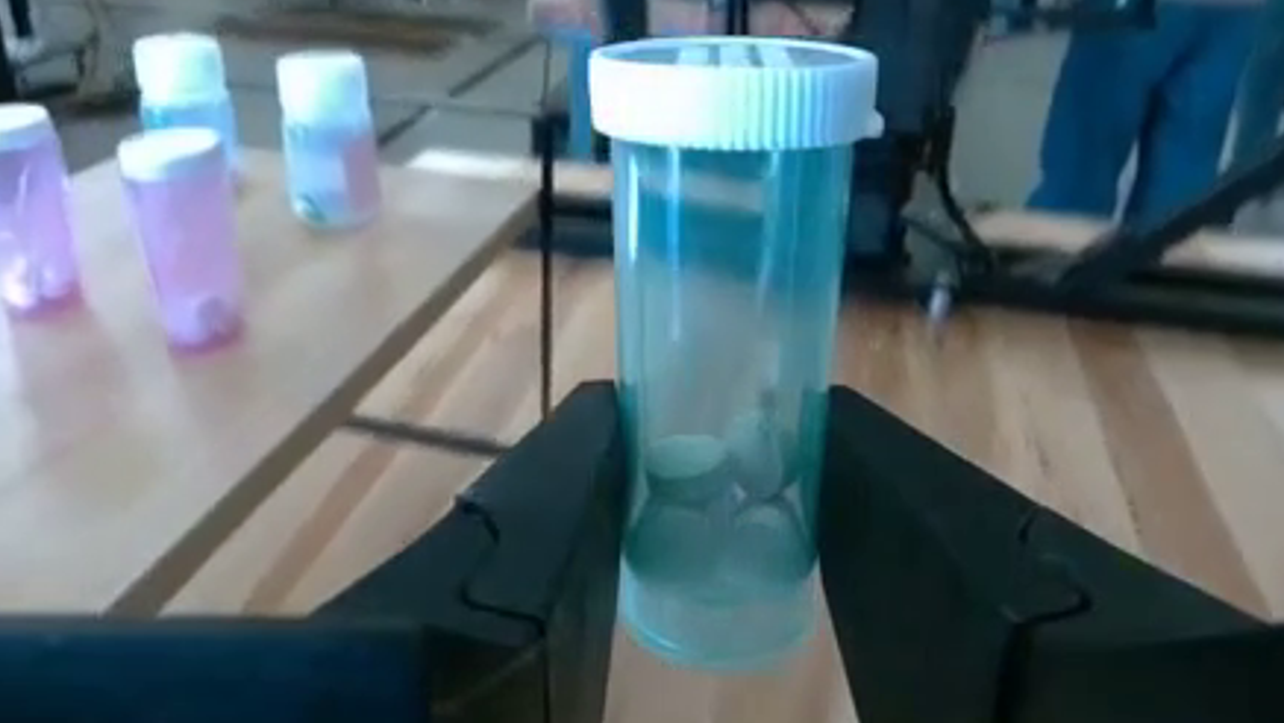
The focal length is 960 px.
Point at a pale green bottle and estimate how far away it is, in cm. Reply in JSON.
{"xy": [724, 345], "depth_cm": 9.0}
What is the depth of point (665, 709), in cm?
34.0
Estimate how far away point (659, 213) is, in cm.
8.8
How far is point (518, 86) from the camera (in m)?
4.00
